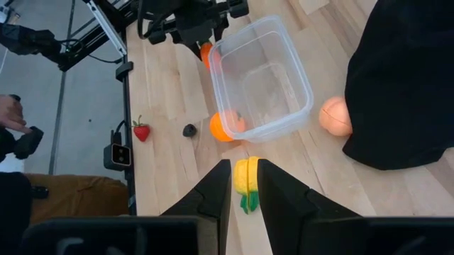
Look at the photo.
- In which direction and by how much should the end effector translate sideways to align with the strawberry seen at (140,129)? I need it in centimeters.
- Just about 18.9 cm to the left.
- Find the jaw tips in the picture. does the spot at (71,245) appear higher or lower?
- The spot at (71,245) is lower in the picture.
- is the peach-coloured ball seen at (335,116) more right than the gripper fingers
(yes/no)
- Yes
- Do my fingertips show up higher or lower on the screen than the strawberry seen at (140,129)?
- In the camera image, the fingertips appear lower than the strawberry seen at (140,129).
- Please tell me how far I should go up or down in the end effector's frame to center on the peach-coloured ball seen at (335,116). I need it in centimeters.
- It's 3.1 cm down.
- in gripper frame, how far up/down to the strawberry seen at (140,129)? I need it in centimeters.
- Shift 11.4 cm down.
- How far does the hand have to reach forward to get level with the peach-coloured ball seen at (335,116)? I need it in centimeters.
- Roughly 18.3 cm ahead of the tips.
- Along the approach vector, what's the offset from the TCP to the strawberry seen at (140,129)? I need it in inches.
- 13.9 in forward.
